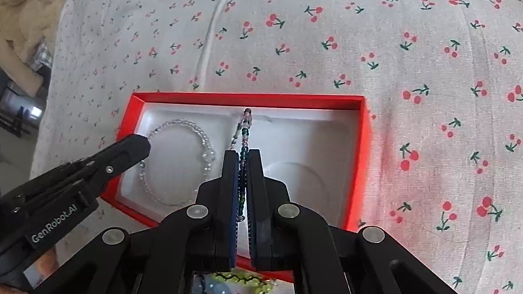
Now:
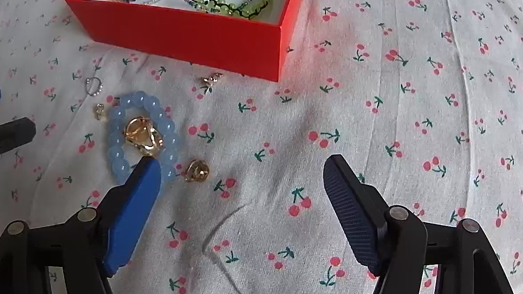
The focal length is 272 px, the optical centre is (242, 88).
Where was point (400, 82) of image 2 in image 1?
[488, 248]
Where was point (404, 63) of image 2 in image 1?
[497, 216]
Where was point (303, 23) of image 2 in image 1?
[376, 177]
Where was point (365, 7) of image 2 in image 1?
[454, 128]
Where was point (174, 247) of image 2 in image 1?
out of view
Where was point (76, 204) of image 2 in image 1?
out of view
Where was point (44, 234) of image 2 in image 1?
on the gripper
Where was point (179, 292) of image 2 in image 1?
out of view
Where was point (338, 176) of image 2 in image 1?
on the gripper
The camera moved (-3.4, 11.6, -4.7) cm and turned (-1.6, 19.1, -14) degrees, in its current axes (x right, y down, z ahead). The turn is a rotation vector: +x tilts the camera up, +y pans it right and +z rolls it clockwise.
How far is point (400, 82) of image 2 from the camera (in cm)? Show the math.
Match in image 1: (488, 248)
Lens distortion: too large to triangulate
Depth by eye ≈ 16.9 cm
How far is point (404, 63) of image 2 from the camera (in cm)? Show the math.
Match in image 1: (497, 216)
Lens distortion: too large to triangulate
Depth by eye ≈ 17.7 cm
